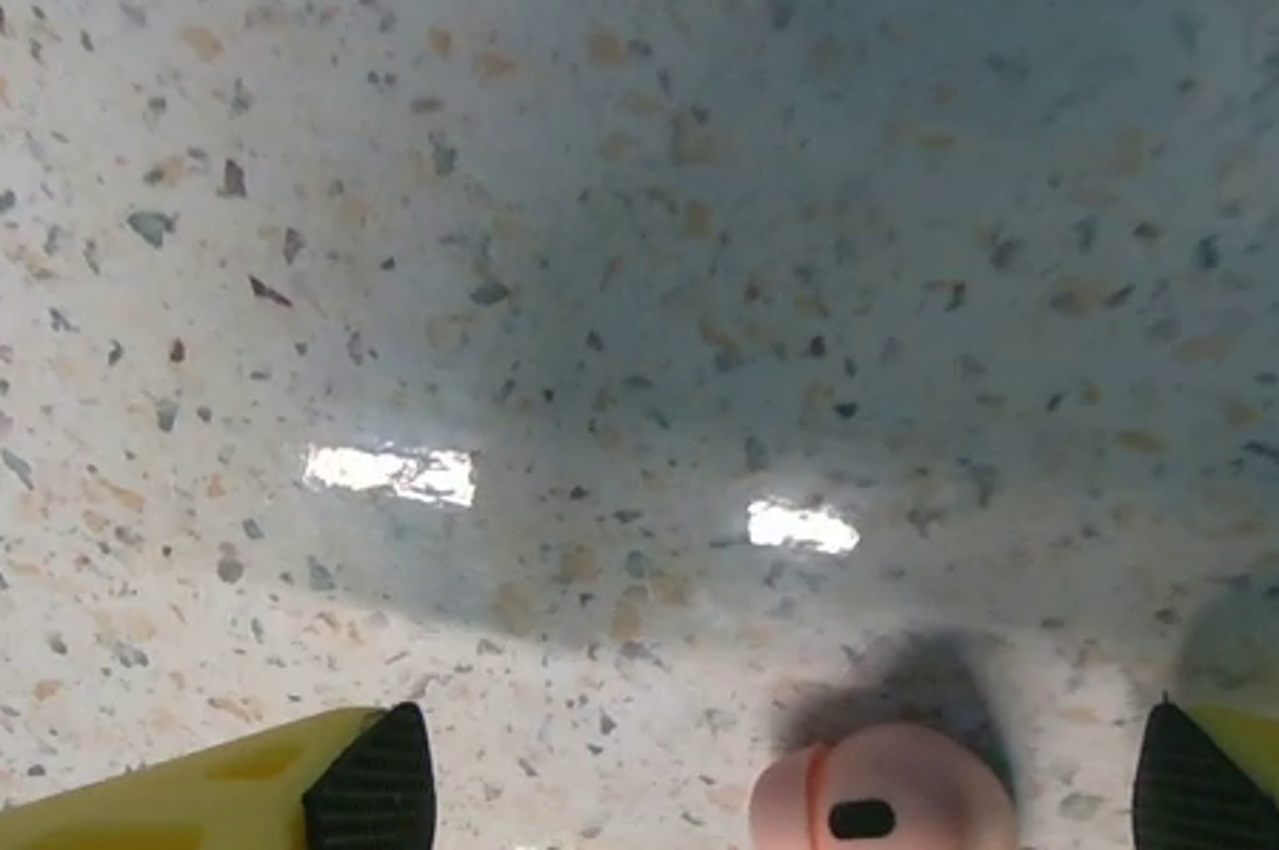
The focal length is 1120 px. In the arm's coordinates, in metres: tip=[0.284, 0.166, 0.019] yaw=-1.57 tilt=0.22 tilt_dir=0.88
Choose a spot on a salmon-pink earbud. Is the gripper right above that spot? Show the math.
Salmon-pink earbud: pixel (889, 828)
Where the gripper would land: (797, 693)
Error right in the picture ≈ 0.009 m
Error up in the picture ≈ -0.003 m
Picture right, in the arm's axes = (cos(yaw), sin(yaw)) = (cos(-1.57), sin(-1.57)) = (0.001, -1.000)
Picture up, in the arm's axes = (-sin(yaw), cos(yaw)) = (1.000, 0.001)
Move = error right × picture right + error up × picture up = 0.009 × (0.001, -1.000) + (-0.003) × (1.000, 0.001) = (-0.003, -0.009) m
Target = tip + move = (0.284, 0.166) + (-0.003, -0.009) = (0.281, 0.157) m
Length of the move = √((-0.003)² + (-0.009)²) = 0.009 m
Lined up (within 0.02 m)? 0.009 < 0.02, so yes
